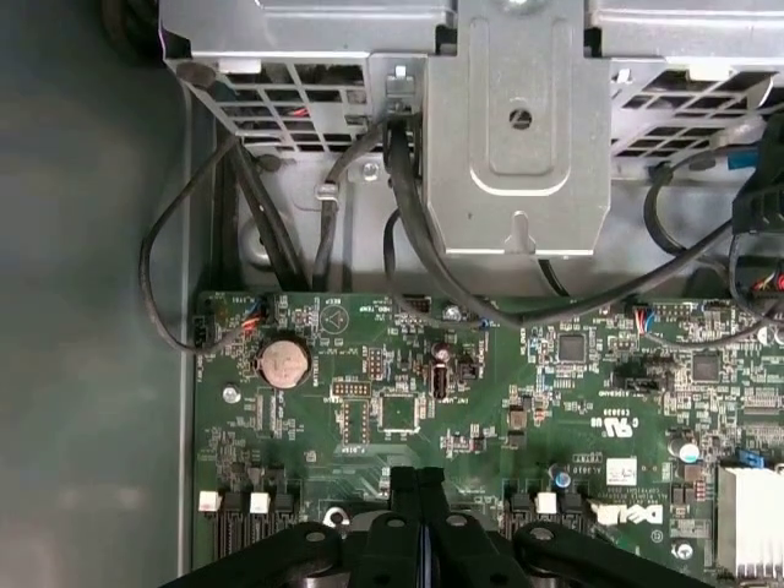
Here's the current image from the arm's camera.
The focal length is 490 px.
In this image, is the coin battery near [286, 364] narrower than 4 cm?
yes
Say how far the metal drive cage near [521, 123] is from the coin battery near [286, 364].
around 131 mm
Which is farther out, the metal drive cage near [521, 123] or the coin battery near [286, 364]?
the coin battery
